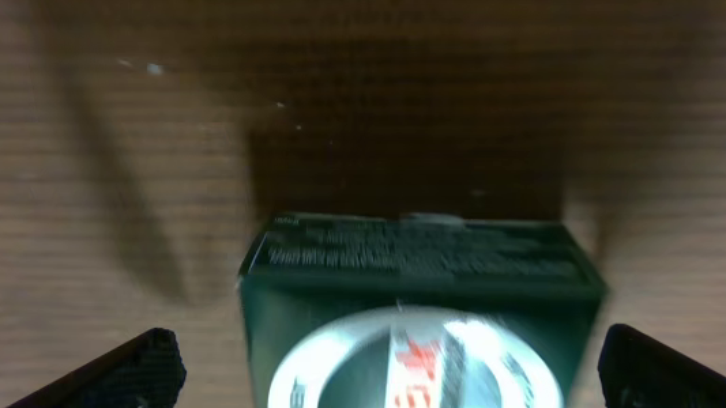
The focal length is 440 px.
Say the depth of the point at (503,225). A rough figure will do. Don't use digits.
Nine centimetres

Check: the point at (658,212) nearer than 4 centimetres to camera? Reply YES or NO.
NO

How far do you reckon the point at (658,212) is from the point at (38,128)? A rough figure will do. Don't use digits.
Thirteen centimetres

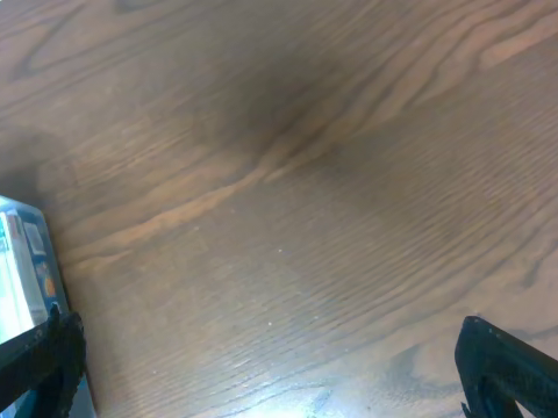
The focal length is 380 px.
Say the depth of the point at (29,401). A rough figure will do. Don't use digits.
Eight centimetres

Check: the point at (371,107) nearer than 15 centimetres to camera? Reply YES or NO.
NO

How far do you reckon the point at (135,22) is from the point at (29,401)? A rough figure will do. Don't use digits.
Forty-one centimetres

